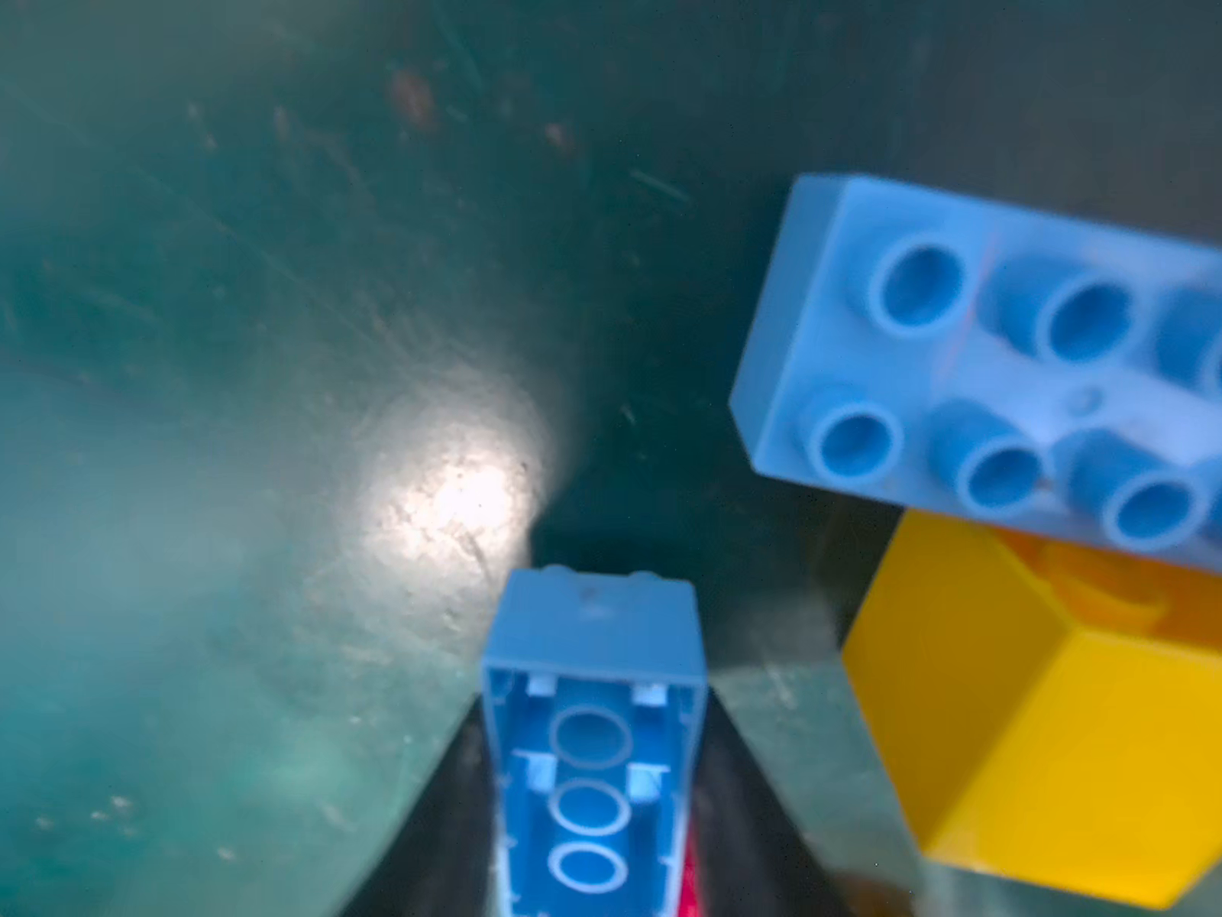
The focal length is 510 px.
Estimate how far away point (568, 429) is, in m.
0.086
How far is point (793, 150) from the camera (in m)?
0.068
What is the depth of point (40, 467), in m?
0.099
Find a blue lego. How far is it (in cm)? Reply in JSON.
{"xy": [591, 660], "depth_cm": 7.3}
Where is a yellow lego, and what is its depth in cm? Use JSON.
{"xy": [1085, 692], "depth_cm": 5.7}
